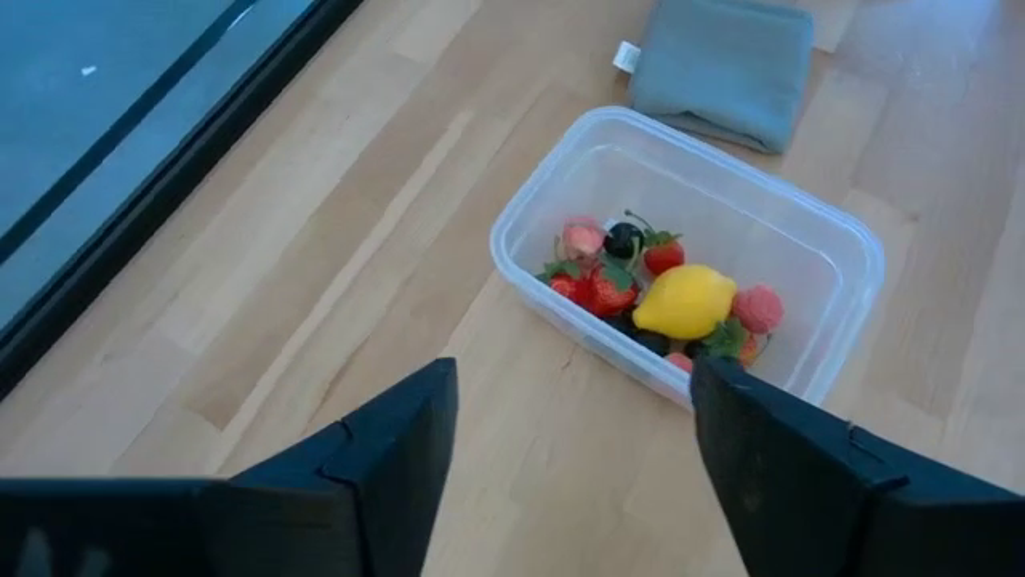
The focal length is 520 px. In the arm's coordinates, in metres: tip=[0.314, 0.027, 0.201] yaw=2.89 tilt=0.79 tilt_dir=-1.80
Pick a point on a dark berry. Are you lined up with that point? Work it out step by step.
Dark berry: at (625, 234)
Where the gripper would land, going straight down: (545, 480)
Gap right in the image ≈ 0.054 m
Gap up in the image ≈ 0.144 m
Image right, in the arm's axes = (cos(yaw), sin(yaw)) = (cos(2.89), sin(2.89)) = (-0.969, 0.249)
Image up, in the arm's axes = (-sin(yaw), cos(yaw)) = (-0.249, -0.969)
Move = gap right × image right + gap up × image up = 0.054 × (-0.969, 0.249) + 0.144 × (-0.249, -0.969) = (-0.088, -0.126) m
Goal = tip + move = (0.314, 0.027) + (-0.088, -0.126) = (0.226, -0.099) m
Length of the move = √((-0.088)² + (-0.126)²) = 0.154 m
Lined up (within 0.02 m)? 0.154 ≥ 0.02, so no
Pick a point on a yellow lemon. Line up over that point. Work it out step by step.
Yellow lemon: at (681, 311)
Where the gripper would land, going straight down: (545, 480)
Gap right in the image ≈ 0.079 m
Gap up in the image ≈ 0.086 m
Image right, in the arm's axes = (cos(yaw), sin(yaw)) = (cos(2.89), sin(2.89)) = (-0.969, 0.249)
Image up, in the arm's axes = (-sin(yaw), cos(yaw)) = (-0.249, -0.969)
Move = gap right × image right + gap up × image up = 0.079 × (-0.969, 0.249) + 0.086 × (-0.249, -0.969) = (-0.098, -0.064) m
Goal = tip + move = (0.314, 0.027) + (-0.098, -0.064) = (0.216, -0.037) m
Length of the move = √((-0.098)² + (-0.064)²) = 0.117 m
Lined up to begin with (within 0.02 m)? 0.117 ≥ 0.02, so no
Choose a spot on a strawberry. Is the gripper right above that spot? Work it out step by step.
Strawberry: at (663, 255)
Where the gripper would land, going straight down: (545, 480)
Gap right in the image ≈ 0.078 m
Gap up in the image ≈ 0.131 m
Image right, in the arm's axes = (cos(yaw), sin(yaw)) = (cos(2.89), sin(2.89)) = (-0.969, 0.249)
Image up, in the arm's axes = (-sin(yaw), cos(yaw)) = (-0.249, -0.969)
Move = gap right × image right + gap up × image up = 0.078 × (-0.969, 0.249) + 0.131 × (-0.249, -0.969) = (-0.108, -0.108) m
Goal = tip + move = (0.314, 0.027) + (-0.108, -0.108) = (0.206, -0.081) m
Length of the move = √((-0.108)² + (-0.108)²) = 0.153 m
Lined up (within 0.02 m)? 0.153 ≥ 0.02, so no
